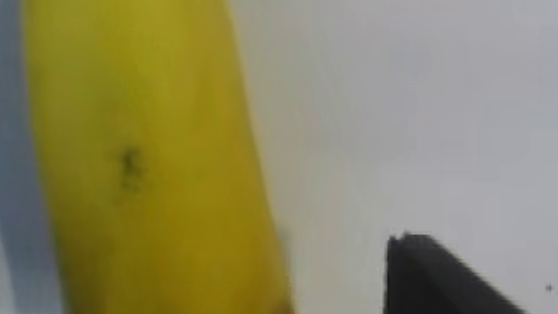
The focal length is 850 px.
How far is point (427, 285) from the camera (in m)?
0.101
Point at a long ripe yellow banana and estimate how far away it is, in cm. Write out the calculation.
Pixel: (152, 204)
Edges: (46, 195), (259, 162)
Size in pixels = √((259 − 46)² + (195 − 162)²) = 216 px
True size ≈ 3.1 cm
Depth = focal length × true size / size in pixels = 850 × 3.1 / 216 = 12.2 cm
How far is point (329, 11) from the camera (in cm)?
14.7
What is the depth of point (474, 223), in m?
0.153
